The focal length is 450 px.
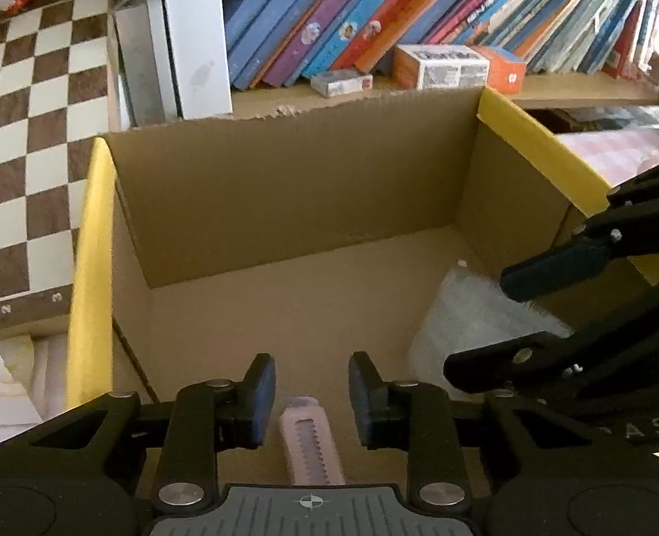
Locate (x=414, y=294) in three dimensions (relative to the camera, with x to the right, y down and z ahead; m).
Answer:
(0.058, 0.018, 0.297)

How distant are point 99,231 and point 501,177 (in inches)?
9.29

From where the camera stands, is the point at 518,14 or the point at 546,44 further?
the point at 546,44

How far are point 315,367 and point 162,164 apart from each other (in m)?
0.14

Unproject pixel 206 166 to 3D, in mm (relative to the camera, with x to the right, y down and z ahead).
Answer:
(-68, -56, 236)

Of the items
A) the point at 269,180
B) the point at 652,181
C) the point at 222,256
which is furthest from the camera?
the point at 222,256

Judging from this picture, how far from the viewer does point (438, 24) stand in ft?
1.41

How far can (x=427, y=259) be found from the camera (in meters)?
0.32

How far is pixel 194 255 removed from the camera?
279 mm

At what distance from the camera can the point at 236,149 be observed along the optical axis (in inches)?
9.27

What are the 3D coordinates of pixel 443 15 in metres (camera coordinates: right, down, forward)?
(0.129, -0.280, 0.427)

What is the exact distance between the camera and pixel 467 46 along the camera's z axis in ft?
1.52

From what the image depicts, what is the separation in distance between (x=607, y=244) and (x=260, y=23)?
360 mm

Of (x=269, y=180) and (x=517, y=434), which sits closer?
(x=517, y=434)

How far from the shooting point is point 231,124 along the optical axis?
225mm

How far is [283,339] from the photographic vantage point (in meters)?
0.27

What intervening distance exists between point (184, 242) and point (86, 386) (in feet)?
0.55

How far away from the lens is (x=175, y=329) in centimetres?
26.6

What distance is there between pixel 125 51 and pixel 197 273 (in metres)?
0.22

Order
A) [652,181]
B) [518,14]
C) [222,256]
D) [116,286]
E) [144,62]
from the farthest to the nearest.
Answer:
[518,14]
[144,62]
[222,256]
[116,286]
[652,181]

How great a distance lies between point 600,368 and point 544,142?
6.64 inches

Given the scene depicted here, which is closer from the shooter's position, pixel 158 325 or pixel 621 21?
pixel 158 325

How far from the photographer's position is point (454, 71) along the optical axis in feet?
1.36
